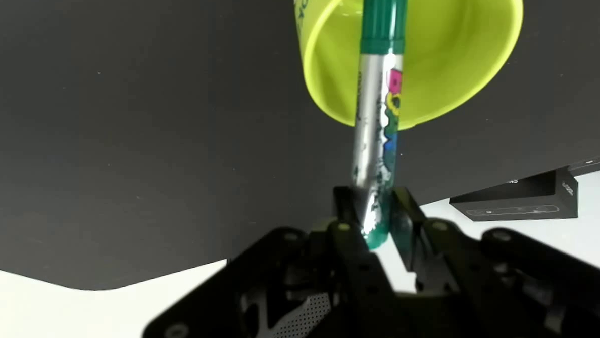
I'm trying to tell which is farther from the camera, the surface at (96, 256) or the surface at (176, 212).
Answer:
the surface at (96, 256)
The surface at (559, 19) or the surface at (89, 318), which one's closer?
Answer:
the surface at (559, 19)
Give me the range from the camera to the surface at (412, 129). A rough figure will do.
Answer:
0.34 m
